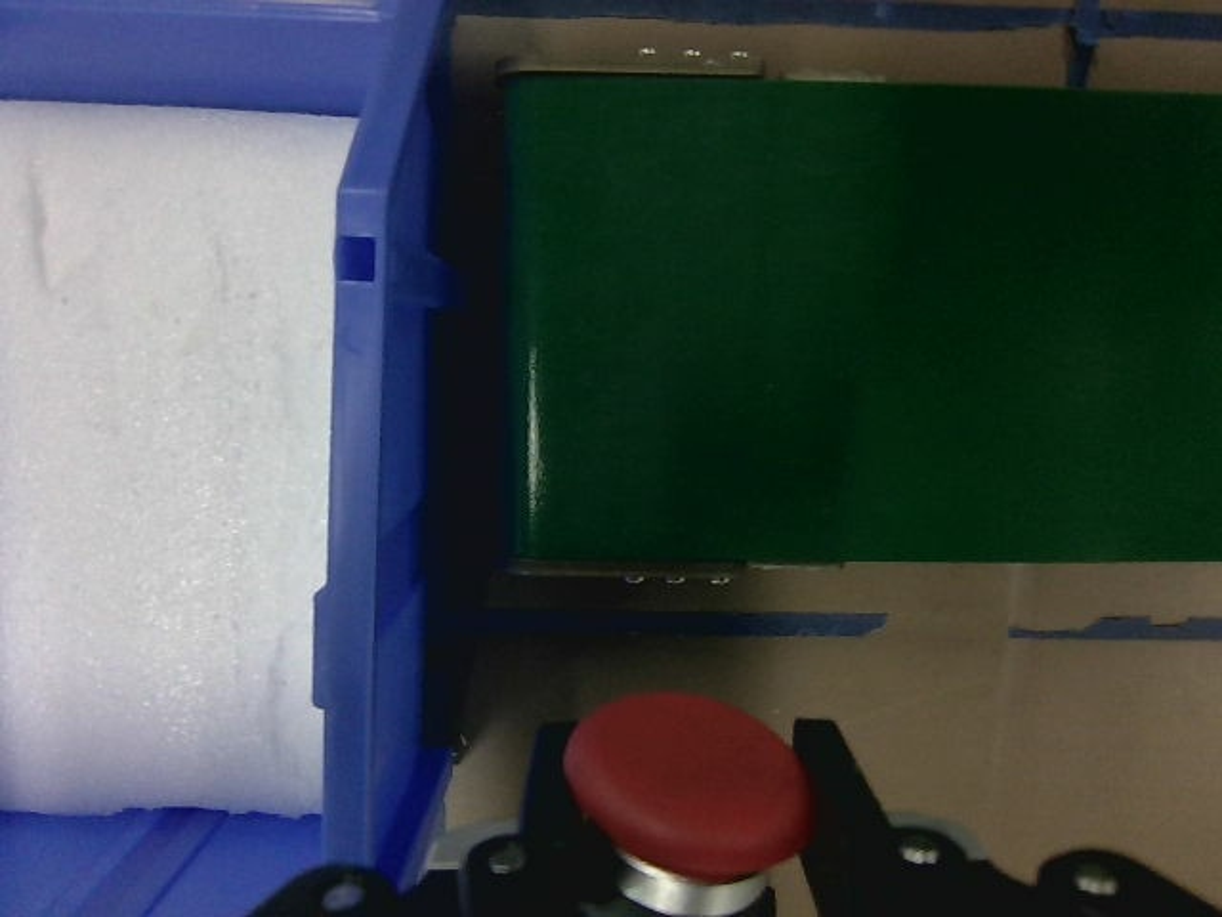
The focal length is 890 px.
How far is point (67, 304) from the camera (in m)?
0.30
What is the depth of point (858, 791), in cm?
13.0
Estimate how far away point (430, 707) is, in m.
0.34
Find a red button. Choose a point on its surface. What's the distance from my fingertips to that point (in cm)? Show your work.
Where the fingertips would meet: pixel (685, 779), depth ≈ 16.0 cm
Red button: pixel (694, 788), depth ≈ 12.9 cm
Ahead = object depth - fingertip depth = 12.9 - 16.0 = -3.1 cm
Right of the fingertips ≈ -0.1 cm
Down from the fingertips ≈ -1.0 cm
Total distance = sqrt(ahead^2 + right^2 + down^2) = sqrt((-3.1)^2 + (-0.1)^2 + (-1.0)^2) = 3.3 cm
